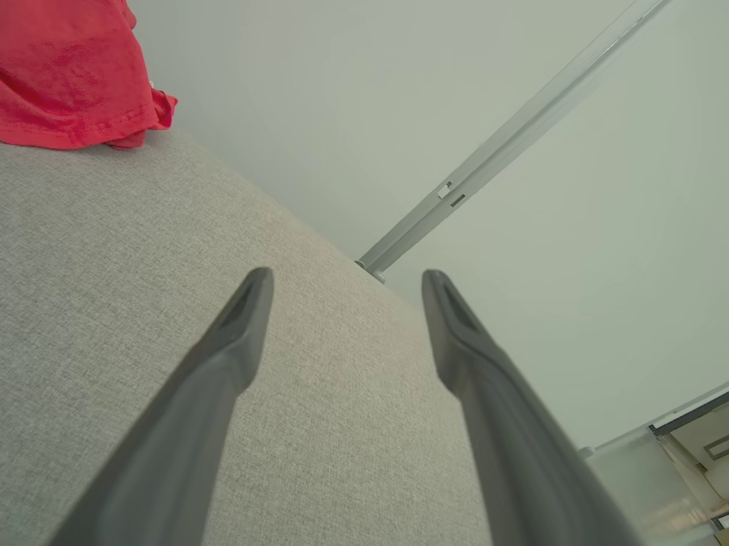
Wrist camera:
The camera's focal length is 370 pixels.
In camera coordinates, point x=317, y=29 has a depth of 602 millimetres.
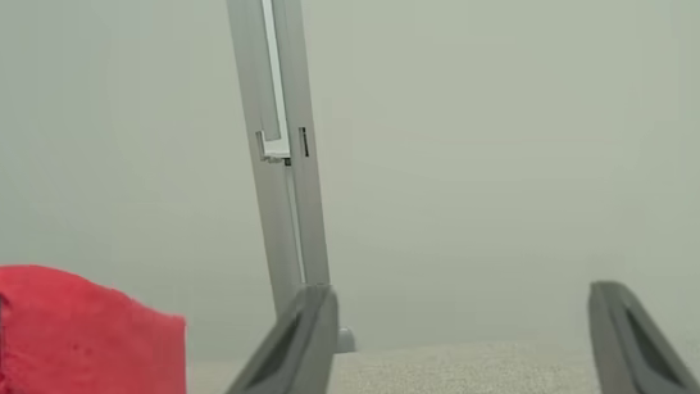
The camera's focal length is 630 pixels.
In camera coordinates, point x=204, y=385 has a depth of 478 millimetres.
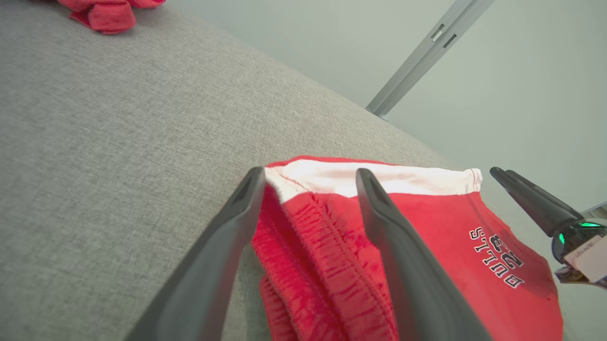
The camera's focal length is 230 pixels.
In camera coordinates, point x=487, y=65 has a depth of 555 millimetres.
